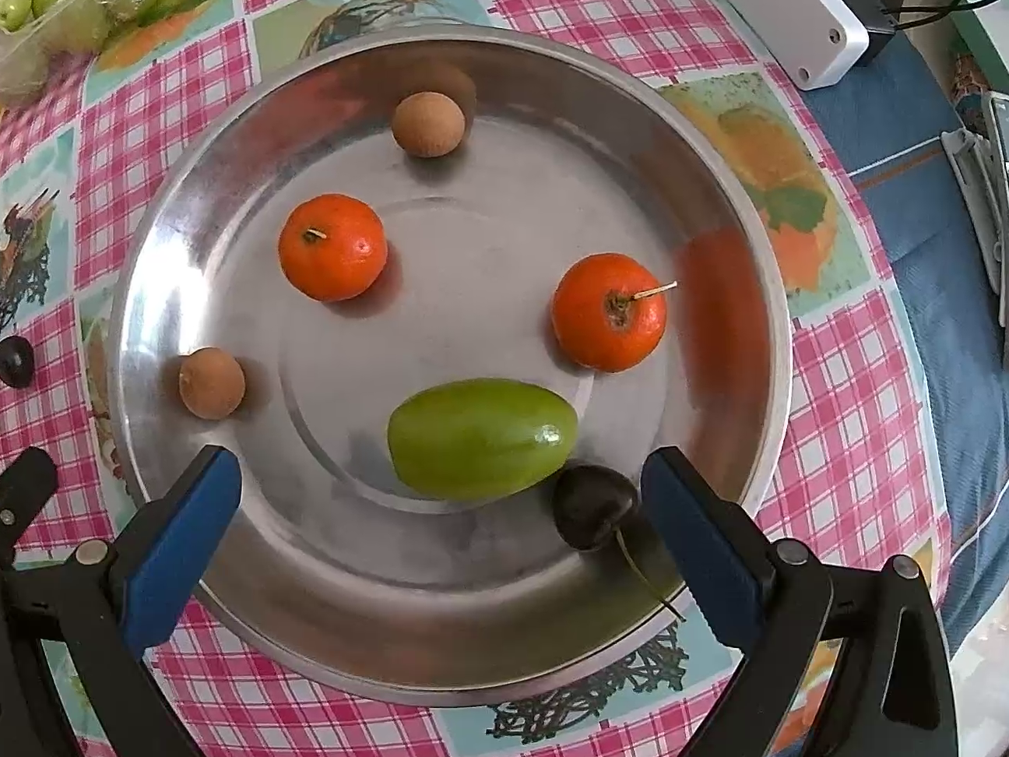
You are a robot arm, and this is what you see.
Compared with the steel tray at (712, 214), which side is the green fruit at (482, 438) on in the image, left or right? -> left
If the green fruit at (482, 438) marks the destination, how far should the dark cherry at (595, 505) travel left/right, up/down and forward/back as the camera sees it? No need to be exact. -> left by 4cm, up by 2cm, back by 0cm
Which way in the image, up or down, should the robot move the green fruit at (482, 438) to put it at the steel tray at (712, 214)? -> up
